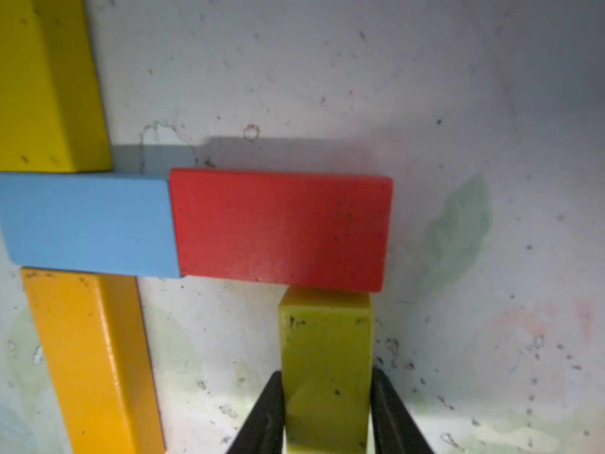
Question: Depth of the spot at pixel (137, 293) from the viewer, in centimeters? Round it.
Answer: Approximately 10 centimeters

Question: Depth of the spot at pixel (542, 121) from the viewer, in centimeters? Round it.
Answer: Approximately 6 centimeters

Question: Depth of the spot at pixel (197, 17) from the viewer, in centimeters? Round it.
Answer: Approximately 7 centimeters

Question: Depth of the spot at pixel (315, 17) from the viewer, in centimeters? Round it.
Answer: Approximately 7 centimeters

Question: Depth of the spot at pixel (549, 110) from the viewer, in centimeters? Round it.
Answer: Approximately 6 centimeters

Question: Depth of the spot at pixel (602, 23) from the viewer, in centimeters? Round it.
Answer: Approximately 6 centimeters

